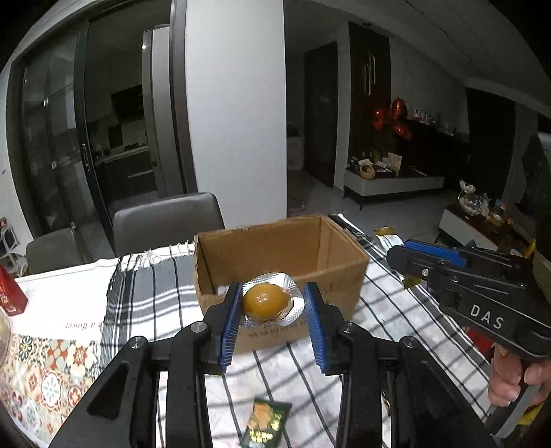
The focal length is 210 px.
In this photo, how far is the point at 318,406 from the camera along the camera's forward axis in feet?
0.738

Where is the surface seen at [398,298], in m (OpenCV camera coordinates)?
(0.268, 0.138, 0.381)

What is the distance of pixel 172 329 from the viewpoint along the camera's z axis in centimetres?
33.8

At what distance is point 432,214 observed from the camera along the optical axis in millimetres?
2206

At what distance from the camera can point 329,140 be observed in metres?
2.601

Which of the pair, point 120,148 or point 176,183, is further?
point 120,148

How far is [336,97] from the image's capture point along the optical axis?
2.180 m

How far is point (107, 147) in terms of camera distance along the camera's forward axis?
2.497 m

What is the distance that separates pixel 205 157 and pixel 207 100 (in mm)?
348

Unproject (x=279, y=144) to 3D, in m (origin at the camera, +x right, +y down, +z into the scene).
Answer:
(0.041, -0.573, 1.262)

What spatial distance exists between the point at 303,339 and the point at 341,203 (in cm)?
230.7

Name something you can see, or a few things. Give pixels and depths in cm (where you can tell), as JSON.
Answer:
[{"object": "green snack packet", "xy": [265, 426]}, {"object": "striped cloth", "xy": [155, 293], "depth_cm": 41.3}, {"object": "foil-backed yellow jelly cup", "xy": [266, 301], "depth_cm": 11.2}]

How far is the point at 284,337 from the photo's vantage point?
305 millimetres

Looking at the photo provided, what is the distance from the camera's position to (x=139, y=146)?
8.238 feet

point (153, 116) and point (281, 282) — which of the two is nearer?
point (281, 282)

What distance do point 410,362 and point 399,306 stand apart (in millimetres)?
388

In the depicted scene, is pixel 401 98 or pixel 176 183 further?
pixel 401 98

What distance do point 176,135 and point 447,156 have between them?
3.937 m
